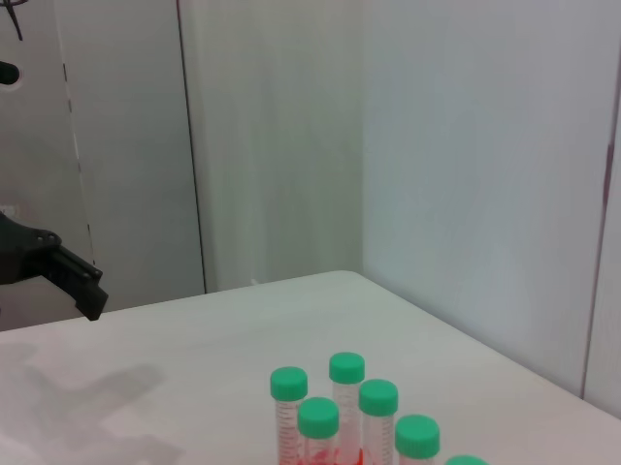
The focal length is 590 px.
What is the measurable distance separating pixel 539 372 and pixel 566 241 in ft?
0.457

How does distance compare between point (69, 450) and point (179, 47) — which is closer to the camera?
point (69, 450)

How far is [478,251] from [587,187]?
153 mm

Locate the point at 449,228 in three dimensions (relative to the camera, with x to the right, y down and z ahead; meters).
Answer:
(0.150, -0.006, 0.666)

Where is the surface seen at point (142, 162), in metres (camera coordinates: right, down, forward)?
(-0.437, -0.179, 1.469)

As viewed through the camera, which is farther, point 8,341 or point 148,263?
point 148,263

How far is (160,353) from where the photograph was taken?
0.619 m

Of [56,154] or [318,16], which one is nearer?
[318,16]

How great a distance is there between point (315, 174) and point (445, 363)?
0.503 m

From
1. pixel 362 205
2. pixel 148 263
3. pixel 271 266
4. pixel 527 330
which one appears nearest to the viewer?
pixel 527 330

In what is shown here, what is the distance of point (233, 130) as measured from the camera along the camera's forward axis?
1316 mm

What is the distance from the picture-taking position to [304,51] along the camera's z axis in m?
0.983

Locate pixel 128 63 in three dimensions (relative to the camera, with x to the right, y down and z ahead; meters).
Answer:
(-0.448, -0.405, 1.404)

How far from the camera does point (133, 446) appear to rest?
0.470 metres

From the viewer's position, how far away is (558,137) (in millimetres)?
518

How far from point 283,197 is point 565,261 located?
2.279ft

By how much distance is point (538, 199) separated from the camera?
21.60 inches

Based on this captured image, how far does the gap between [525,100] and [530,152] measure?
0.158ft

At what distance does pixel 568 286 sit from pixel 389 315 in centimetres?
23.0

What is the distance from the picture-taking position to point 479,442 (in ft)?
1.556

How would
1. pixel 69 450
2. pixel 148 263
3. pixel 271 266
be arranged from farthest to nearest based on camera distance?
pixel 148 263 → pixel 271 266 → pixel 69 450

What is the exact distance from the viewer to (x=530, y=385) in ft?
1.832

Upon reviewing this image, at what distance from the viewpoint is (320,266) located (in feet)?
3.503
